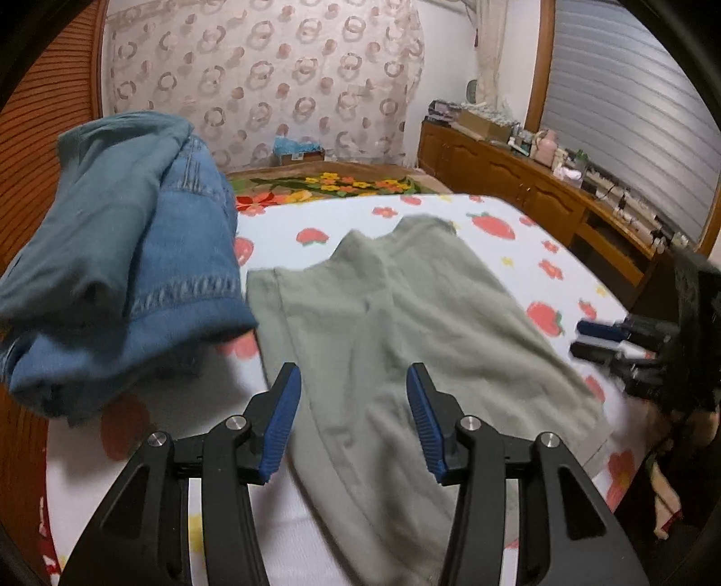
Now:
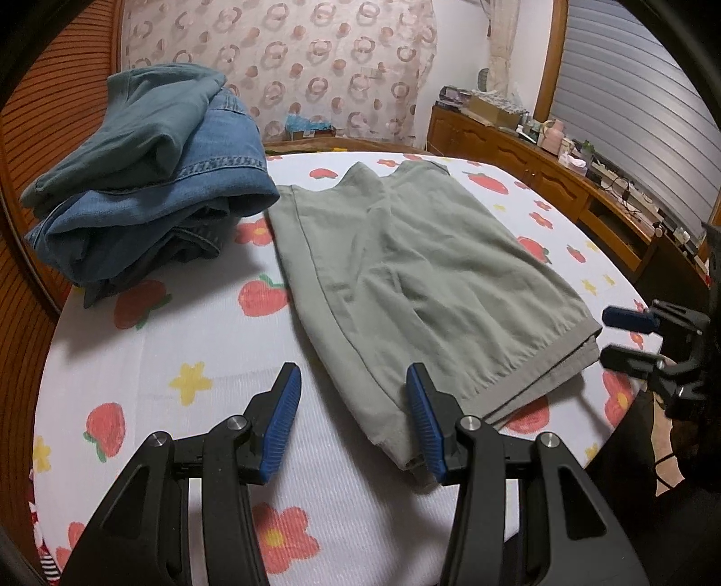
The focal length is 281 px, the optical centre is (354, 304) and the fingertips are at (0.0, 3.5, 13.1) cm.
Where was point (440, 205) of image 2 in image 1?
[446, 283]
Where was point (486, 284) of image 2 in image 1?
[499, 397]
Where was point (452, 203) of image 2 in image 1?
[460, 279]
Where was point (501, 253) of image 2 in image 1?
[515, 350]
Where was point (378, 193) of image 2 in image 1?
[376, 277]
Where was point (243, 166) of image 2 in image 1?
[207, 296]
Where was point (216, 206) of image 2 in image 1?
[182, 348]
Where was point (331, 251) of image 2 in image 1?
[325, 375]
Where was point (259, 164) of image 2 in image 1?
[228, 285]
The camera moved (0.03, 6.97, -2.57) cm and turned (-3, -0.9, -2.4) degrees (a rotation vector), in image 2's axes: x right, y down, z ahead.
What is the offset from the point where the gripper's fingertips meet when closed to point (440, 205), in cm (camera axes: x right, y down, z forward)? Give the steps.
Match in image 1: (446, 283)
Lens distortion: too large to triangulate
Depth by eye ≈ 24.9 cm
Right of the camera ≈ 8.2 cm
Down from the camera ≈ -9.5 cm
Offset = (right, down, depth) - fingertips = (8.2, -9.5, 24.9) - (0.0, 3.5, 13.1) = (8.2, -13.0, 11.8) cm
If I closed now, would that point be between the fingertips? no
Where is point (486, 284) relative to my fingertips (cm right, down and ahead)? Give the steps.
Match in image 1: (499, 397)
Lens distortion: too large to triangulate
Depth by eye ≈ 18.3 cm
Right of the camera ≈ 9.4 cm
Down from the camera ≈ -1.4 cm
Offset = (right, down, depth) - fingertips = (9.4, -1.4, 18.3) - (0.0, 3.5, 13.1) = (9.4, -4.9, 5.2) cm
If I closed now, would that point be between the fingertips? no
